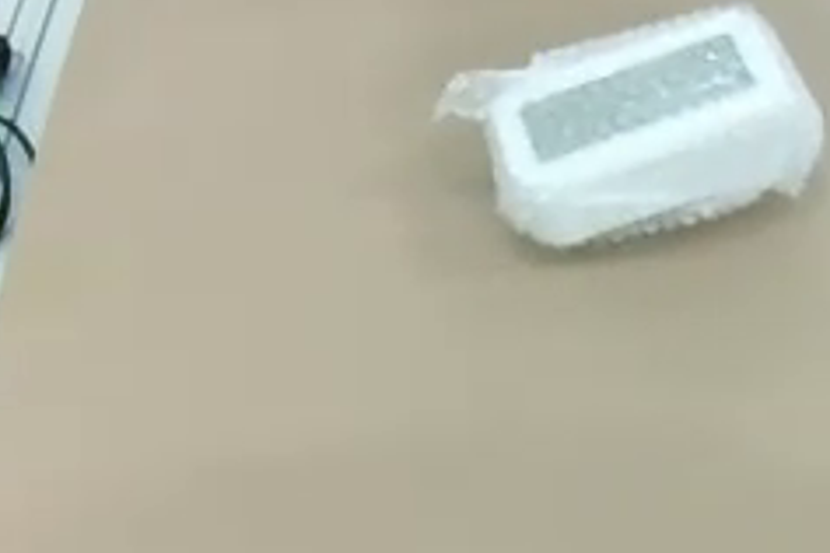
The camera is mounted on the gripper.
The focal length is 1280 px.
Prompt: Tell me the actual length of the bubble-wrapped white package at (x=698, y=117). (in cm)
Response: 14.9 cm

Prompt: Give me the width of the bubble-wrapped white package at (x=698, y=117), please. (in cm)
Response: 9.3 cm

